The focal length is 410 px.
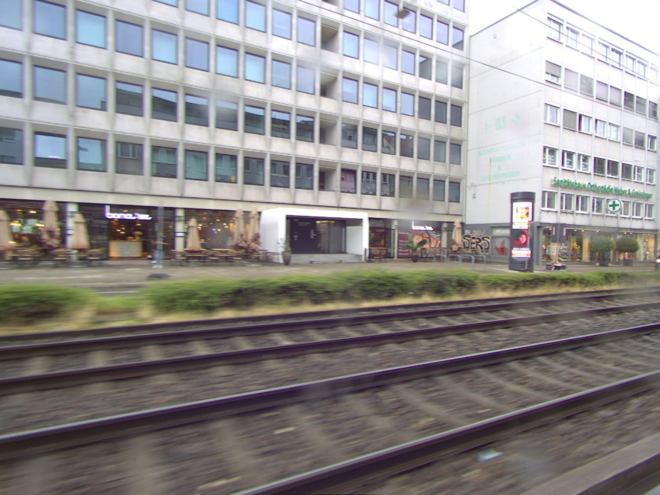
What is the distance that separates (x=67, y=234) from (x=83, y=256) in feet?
7.60

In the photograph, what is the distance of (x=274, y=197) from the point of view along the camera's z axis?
28.2 meters

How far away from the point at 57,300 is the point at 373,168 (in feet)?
90.0

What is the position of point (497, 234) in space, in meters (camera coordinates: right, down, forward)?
(14.26, -1.10, 34.24)

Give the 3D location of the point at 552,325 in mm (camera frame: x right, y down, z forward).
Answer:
(4499, 1507, 8085)

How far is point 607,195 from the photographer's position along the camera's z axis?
3633 centimetres

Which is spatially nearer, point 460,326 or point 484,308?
point 460,326

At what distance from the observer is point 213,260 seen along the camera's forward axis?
2241 cm

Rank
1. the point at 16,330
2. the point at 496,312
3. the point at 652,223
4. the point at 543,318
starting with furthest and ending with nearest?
the point at 652,223, the point at 496,312, the point at 543,318, the point at 16,330

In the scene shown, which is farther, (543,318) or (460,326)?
(543,318)

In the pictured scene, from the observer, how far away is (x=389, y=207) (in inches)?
1302

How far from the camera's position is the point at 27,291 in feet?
22.0

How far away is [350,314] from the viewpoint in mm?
8896

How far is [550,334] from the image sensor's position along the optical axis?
7.28 m

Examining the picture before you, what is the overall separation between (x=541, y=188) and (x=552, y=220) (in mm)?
2883

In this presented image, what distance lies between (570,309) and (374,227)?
2657 centimetres

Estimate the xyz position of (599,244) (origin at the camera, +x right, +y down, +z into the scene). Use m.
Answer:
(22.48, -0.21, 33.45)

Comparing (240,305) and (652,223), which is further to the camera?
(652,223)

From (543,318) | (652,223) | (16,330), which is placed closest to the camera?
(16,330)

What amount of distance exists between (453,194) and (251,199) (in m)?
20.4

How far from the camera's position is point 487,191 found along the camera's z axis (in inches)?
1382

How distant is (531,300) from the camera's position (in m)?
10.9

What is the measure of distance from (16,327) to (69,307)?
0.78 m
